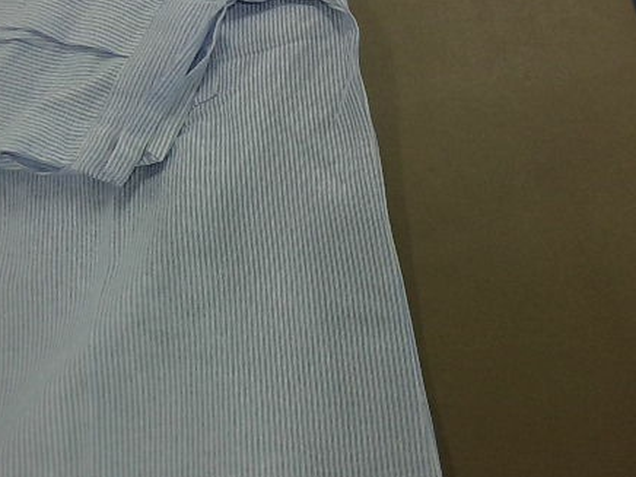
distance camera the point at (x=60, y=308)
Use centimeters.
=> I'd estimate 34.3cm.
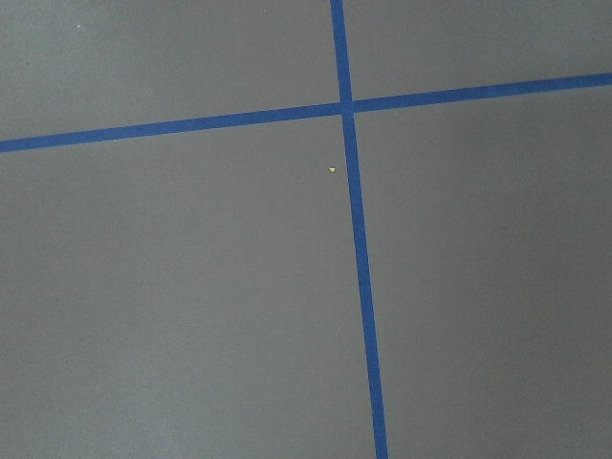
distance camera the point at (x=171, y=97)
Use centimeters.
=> I'd estimate 37.2cm.
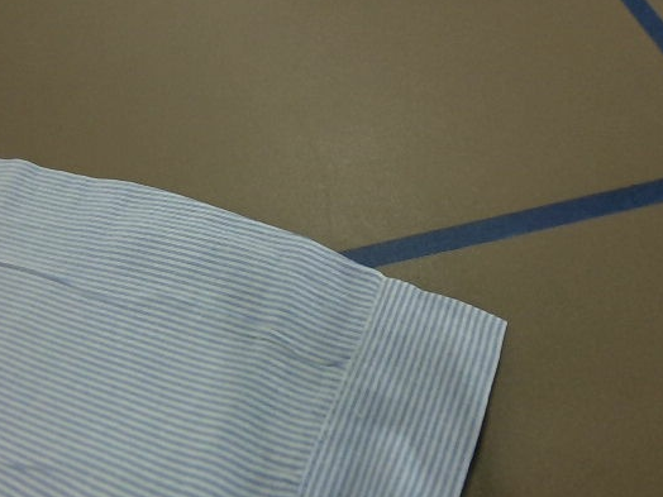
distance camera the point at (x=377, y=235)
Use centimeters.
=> I'd estimate 22.0cm.
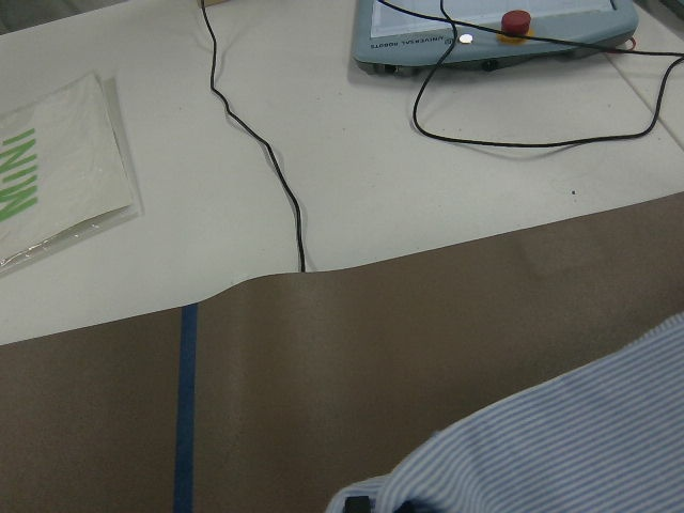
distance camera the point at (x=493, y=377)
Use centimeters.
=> I'd estimate 24.6cm.
